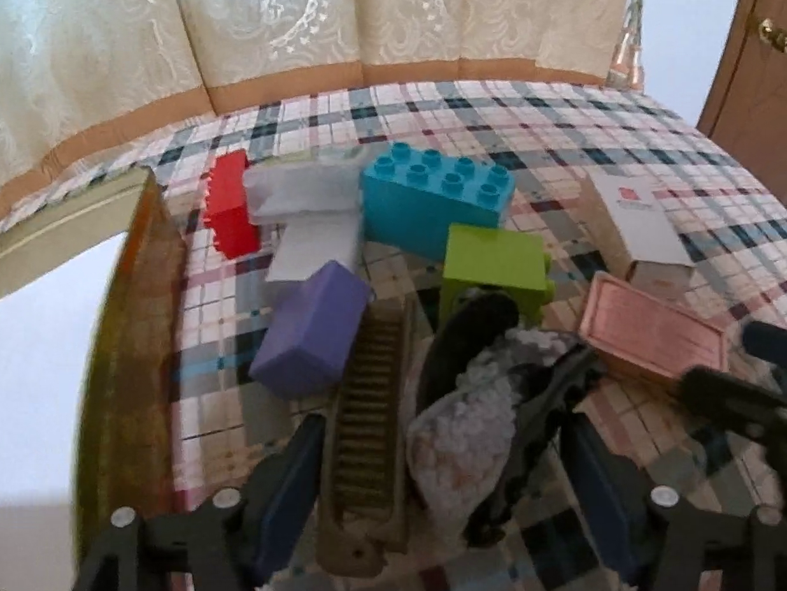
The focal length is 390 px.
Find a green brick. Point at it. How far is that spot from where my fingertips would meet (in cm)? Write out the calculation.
Where the fingertips would meet: at (444, 420), depth ~ 13.1 cm
Green brick: at (507, 261), depth ~ 14.5 cm
Forward = object depth - fingertip depth = 14.5 - 13.1 = 1.4 cm
Right of the fingertips ~ 2.4 cm
Down from the fingertips ~ -5.7 cm
Total distance = sqrt(forward**2 + right**2 + down**2) = sqrt(1.4**2 + 2.4**2 + (-5.7)**2) = 6.3 cm
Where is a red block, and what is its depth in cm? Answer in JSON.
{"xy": [225, 211], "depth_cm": 15.7}
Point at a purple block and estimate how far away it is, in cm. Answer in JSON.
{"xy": [305, 344], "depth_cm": 10.8}
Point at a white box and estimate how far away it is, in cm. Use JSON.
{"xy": [642, 249], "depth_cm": 16.6}
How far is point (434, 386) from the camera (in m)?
0.098
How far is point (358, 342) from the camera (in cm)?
13.5
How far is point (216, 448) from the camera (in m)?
0.120
